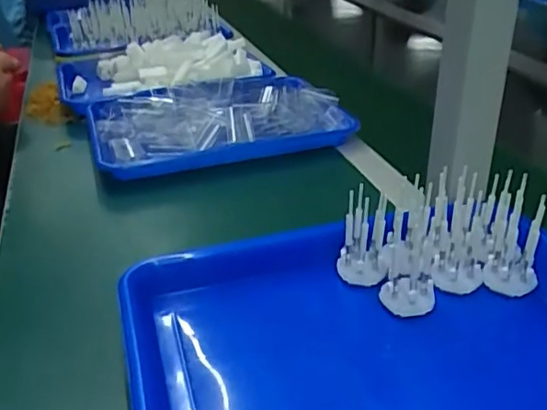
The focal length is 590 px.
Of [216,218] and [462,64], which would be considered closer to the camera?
[462,64]

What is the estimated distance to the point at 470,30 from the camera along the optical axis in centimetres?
46.3

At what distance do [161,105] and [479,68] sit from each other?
0.466m

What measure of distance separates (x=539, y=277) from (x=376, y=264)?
0.404 ft

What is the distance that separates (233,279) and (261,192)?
25.8cm

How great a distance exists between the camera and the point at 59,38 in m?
1.252

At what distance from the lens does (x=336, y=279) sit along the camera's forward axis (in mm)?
467

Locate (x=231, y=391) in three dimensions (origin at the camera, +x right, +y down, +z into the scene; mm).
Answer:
(-35, 155, 489)

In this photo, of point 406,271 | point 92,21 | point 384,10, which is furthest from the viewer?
point 384,10

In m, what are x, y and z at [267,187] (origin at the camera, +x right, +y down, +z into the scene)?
(-0.007, -0.021, 0.715)

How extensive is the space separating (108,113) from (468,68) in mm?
524

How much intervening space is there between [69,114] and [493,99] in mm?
649

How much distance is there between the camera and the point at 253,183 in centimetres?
71.3

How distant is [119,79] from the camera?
39.82 inches

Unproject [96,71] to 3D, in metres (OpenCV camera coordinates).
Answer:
(-0.317, -0.239, 1.056)

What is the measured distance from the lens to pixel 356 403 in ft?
1.527

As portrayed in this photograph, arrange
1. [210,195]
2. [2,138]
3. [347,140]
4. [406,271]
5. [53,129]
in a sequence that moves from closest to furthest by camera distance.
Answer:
[406,271] → [210,195] → [347,140] → [53,129] → [2,138]

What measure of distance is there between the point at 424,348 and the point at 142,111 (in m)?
0.536

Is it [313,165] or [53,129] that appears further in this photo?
[53,129]

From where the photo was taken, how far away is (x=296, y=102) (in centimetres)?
80.6

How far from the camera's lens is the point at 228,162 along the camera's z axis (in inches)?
29.10

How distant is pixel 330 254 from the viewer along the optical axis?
467 mm

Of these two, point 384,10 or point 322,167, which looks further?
point 384,10
